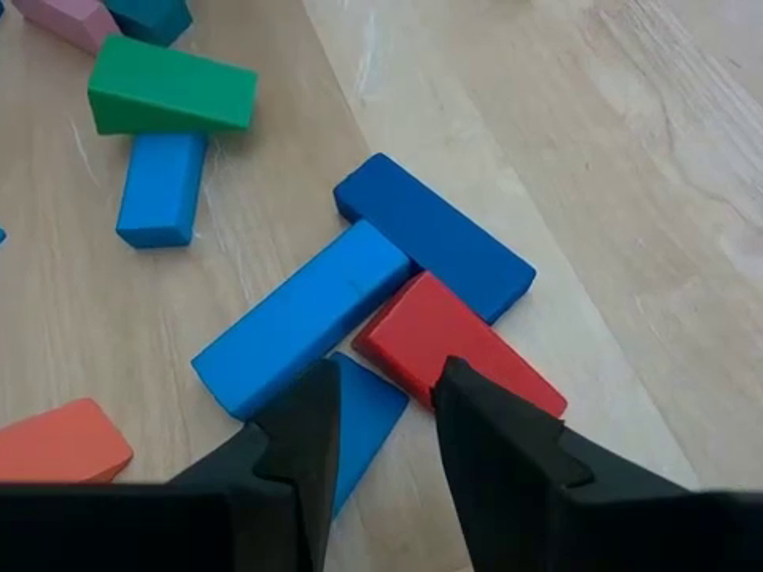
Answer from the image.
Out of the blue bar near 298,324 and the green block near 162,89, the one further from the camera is the green block.
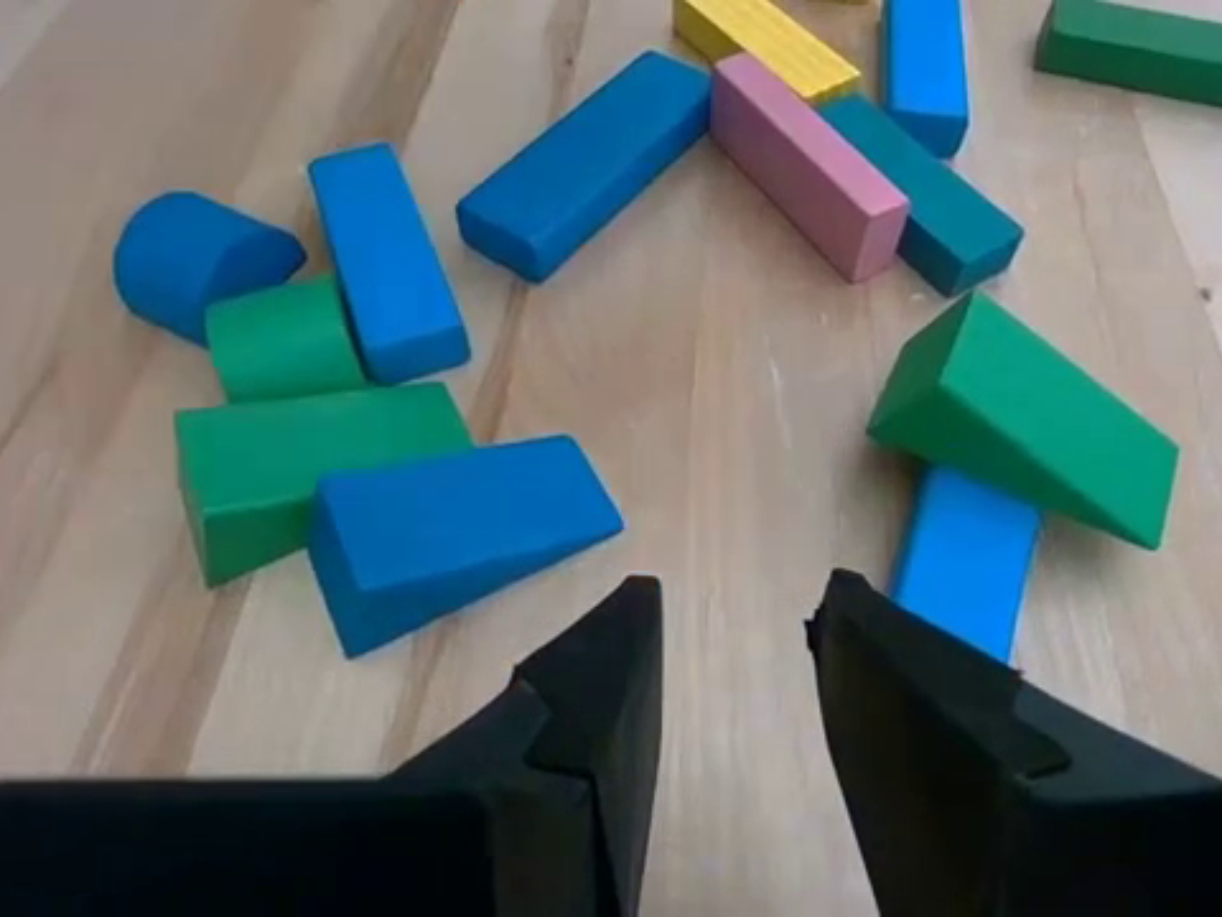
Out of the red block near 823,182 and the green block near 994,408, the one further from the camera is the red block.
